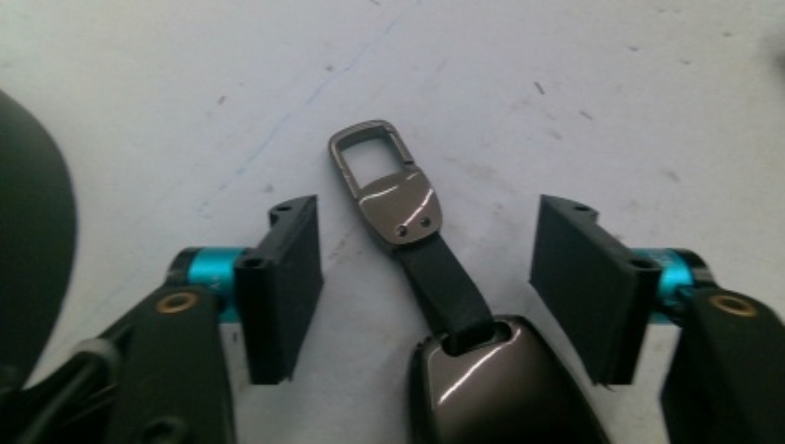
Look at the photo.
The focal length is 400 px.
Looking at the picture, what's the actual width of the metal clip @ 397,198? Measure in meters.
0.020 m
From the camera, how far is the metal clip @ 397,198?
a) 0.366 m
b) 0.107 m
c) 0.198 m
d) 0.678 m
b) 0.107 m
